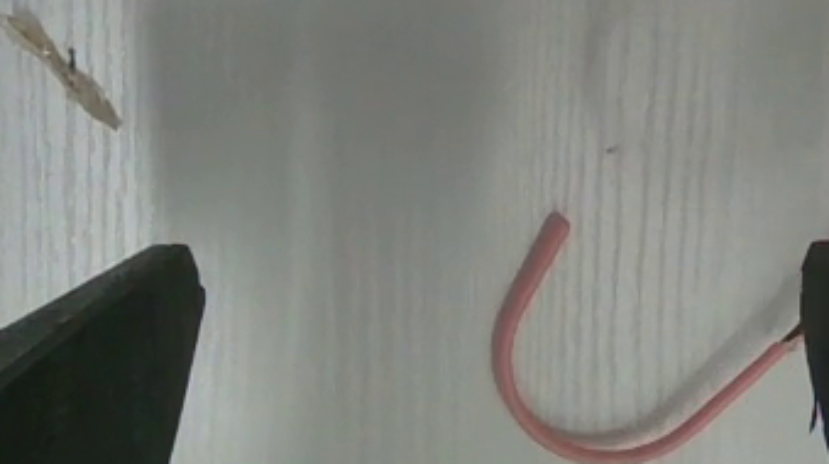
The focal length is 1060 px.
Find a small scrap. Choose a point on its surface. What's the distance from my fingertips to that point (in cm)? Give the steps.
Where the fingertips would meet: at (496, 265), depth ≈ 14.9 cm
Small scrap: at (23, 25), depth ≈ 20.8 cm
Ahead = object depth - fingertip depth = 20.8 - 14.9 = 5.9 cm
Right of the fingertips ≈ -9.5 cm
Down from the fingertips ≈ -4.0 cm
Total distance = √(ahead² + right² + down²) = √(5.9² + (-9.5)² + (-4.0)²) = 11.9 cm
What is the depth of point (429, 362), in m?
0.24
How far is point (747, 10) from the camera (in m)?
0.24
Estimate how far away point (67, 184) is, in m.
0.22
